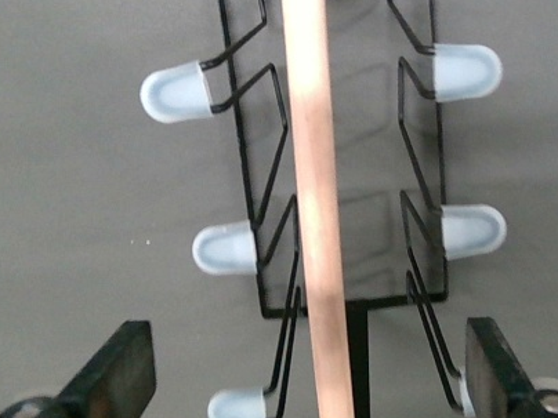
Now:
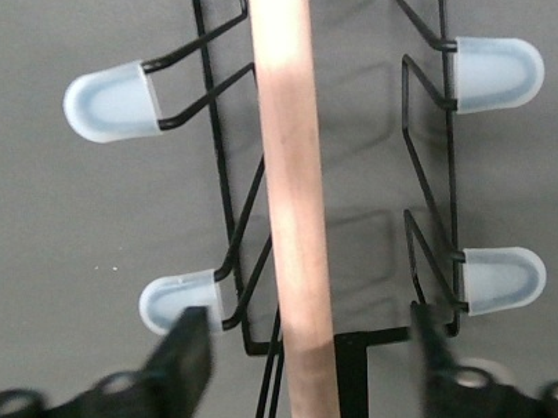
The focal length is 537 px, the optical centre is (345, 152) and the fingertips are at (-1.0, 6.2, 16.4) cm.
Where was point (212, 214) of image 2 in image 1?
[233, 195]
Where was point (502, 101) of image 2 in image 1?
[469, 92]
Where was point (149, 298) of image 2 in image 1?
[200, 244]
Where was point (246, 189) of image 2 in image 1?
[265, 174]
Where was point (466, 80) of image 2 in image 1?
[442, 78]
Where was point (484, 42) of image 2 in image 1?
[455, 47]
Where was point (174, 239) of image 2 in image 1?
[201, 216]
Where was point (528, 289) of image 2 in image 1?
[491, 238]
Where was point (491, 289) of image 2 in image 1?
[462, 238]
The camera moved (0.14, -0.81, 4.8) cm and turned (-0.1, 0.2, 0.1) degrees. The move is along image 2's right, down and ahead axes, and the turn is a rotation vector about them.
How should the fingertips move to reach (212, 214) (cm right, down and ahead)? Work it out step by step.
Match in image 1: (233, 195)
Lens distortion: small
With the camera's turn undone = (233, 195) rotated by (0.1, -0.2, -0.1) degrees = (231, 194)
Shift in y = 194 - 214 = -20 px
Pixels from centre = 194 - 152 = 42 px
Depth = (focal length * move down - pixels from centre * move ahead) / shift = (537 * (-0.81) - 42 * 4.8) / (-20) = (-434.97 - 201.6) / (-20) = -636.57 / (-20) = 31.8 cm
Right of the camera = (x - centre x) * depth / focal length = (212 - 345) * 31.8 / 537 = -7.9 cm
Down from the camera = (y - centre y) * depth / focal length = (214 - 152) * 31.8 / 537 = 3.7 cm
From the fingertips = (right, down, depth) - fingertips = (-7.9, 3.7, 31.8) - (-1.0, 6.2, 16.4) = (-6.9, -2.5, 15.4) cm
Between the fingers? no
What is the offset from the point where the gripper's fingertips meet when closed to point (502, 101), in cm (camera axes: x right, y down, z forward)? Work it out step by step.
Match in image 1: (469, 92)
Lens distortion: small
With the camera's turn undone = (469, 92) rotated by (0.1, -0.2, -0.1) degrees = (467, 91)
Shift in x = 467 - 502 = -35 px
Pixels from centre = 467 - 345 = 122 px
Depth = (focal length * move right - pixels from centre * move ahead) / shift = (537 * 0.14 - 122 * 4.8) / (-35) = (75.18 - 585.6) / (-35) = -510.42 / (-35) = 14.6 cm
Right of the camera = (x - centre x) * depth / focal length = (502 - 345) * 14.6 / 537 = 4.3 cm
Down from the camera = (y - centre y) * depth / focal length = (101 - 152) * 14.6 / 537 = -1.4 cm
From the fingertips = (right, down, depth) - fingertips = (4.3, -1.4, 14.6) - (-1.0, 6.2, 16.4) = (5.3, -7.6, -1.8) cm
Between the fingers? no
